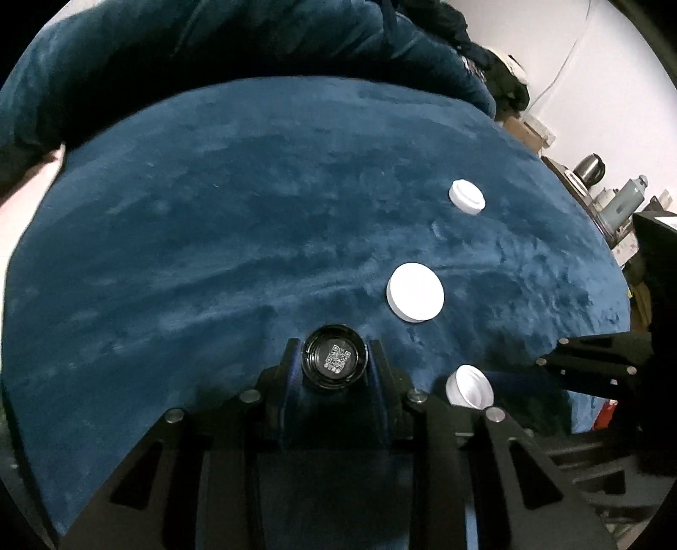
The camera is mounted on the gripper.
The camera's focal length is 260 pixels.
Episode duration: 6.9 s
What's the range from the camera to the black cap at x=334, y=358 (centimeters)? Round it. 12 cm.
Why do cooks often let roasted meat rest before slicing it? Resting helps the meat keep more of its juices when it is cut.
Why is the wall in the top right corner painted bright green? It isn't green; the wall is white.
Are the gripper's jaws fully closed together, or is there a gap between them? There's a gap, with a cap in it
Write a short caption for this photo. Gripper and bottle caps on plush fabric
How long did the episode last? 6.9 s
